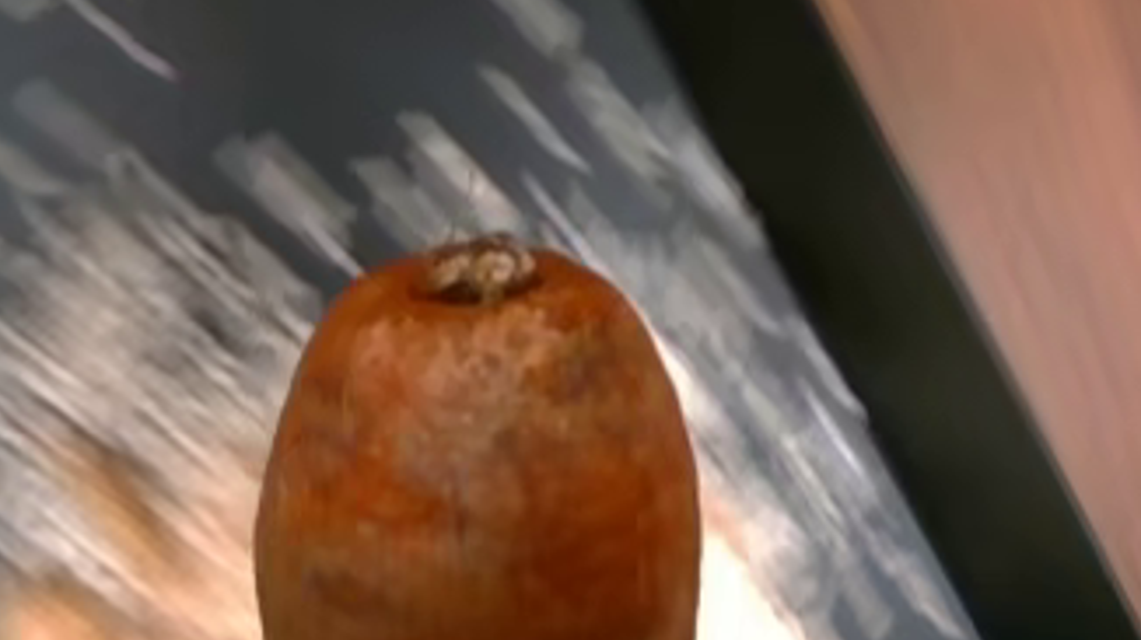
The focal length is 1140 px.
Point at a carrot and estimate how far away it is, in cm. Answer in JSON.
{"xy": [481, 526], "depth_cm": 6.4}
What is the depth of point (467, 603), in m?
0.06
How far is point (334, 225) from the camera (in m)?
0.17
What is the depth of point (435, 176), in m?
0.17
